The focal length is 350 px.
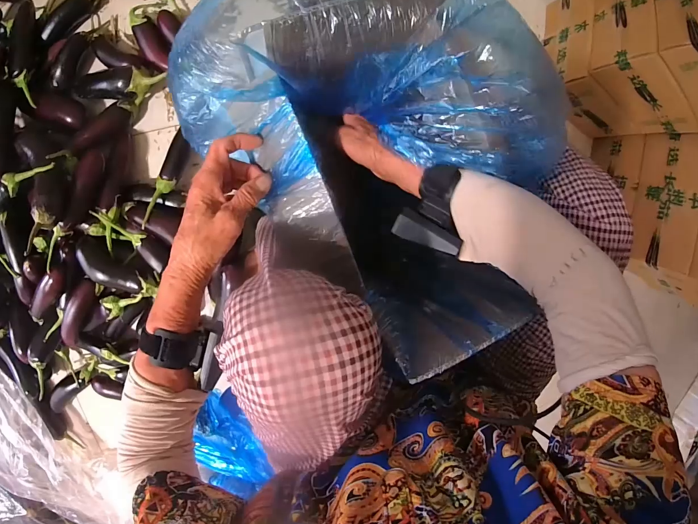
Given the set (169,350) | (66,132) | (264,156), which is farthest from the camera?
(66,132)

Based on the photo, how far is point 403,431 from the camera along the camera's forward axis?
29.0 centimetres

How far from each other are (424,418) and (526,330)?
16.5 centimetres

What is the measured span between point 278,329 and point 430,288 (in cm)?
25.7

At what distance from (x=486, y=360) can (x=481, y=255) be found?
0.155 meters

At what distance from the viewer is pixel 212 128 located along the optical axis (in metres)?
0.300

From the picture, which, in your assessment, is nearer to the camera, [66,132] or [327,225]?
[327,225]

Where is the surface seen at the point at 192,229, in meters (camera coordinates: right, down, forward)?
(-0.137, -0.028, 0.287)

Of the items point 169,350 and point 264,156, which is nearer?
point 169,350

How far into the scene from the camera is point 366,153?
0.355m

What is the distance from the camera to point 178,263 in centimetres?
28.4

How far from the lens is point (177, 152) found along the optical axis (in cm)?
51.1

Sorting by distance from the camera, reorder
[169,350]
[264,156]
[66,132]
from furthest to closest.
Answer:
[66,132] > [264,156] > [169,350]

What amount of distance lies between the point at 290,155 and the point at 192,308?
17.1cm

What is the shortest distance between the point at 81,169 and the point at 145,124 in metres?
0.157

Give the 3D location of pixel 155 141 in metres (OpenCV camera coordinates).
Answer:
(-0.349, -0.224, 0.544)

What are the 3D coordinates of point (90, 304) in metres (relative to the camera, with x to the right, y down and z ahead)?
(-0.445, 0.078, 0.484)

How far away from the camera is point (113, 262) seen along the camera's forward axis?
0.500 m

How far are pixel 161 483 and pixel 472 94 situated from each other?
16.43 inches

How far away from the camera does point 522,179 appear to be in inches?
12.22

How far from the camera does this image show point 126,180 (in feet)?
1.701

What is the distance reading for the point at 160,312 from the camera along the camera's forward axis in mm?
279
